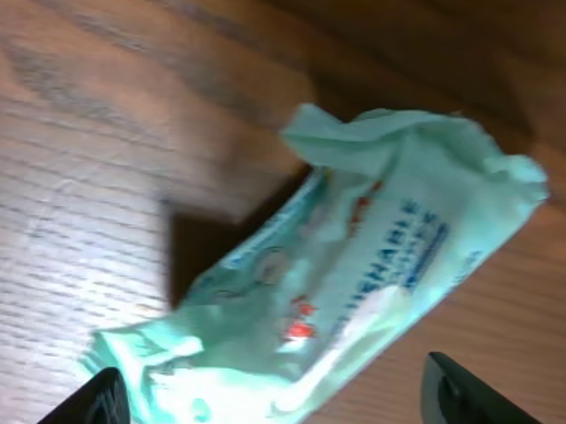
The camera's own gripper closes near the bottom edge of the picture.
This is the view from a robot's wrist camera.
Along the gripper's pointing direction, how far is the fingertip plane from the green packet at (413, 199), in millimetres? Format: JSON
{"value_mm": 24}
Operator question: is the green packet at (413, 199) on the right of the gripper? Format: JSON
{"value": true}
